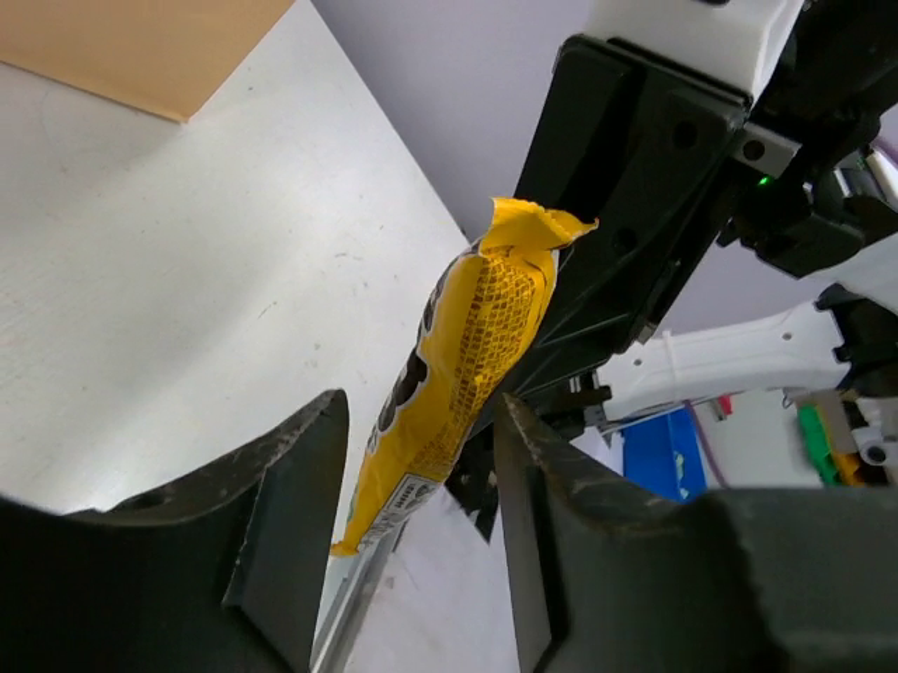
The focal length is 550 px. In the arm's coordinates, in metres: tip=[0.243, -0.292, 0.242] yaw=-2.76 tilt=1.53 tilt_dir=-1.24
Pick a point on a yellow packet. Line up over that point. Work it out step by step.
Yellow packet: pixel (487, 304)
Spot straight below the gripper: (418, 403)
Offset right in the picture ≈ -0.019 m, ignoring height (the point only appears right of the landing spot because of the viewpoint)
Offset up in the picture ≈ 0.004 m
Picture right, in the arm's axes = (cos(yaw), sin(yaw)) = (cos(-2.76), sin(-2.76)) = (-0.928, -0.372)
Picture up, in the arm's axes = (-sin(yaw), cos(yaw)) = (0.372, -0.928)
Move = offset right × picture right + offset up × picture up = -0.019 × (-0.928, -0.372) + 0.004 × (0.372, -0.928) = (0.019, 0.003) m
New position = tip + move = (0.243, -0.292) + (0.019, 0.003) = (0.262, -0.289) m
Length of the move = √(0.019² + 0.003²) = 0.019 m
Lined up to begin with (within 0.02 m)? 0.019 < 0.02, so yes
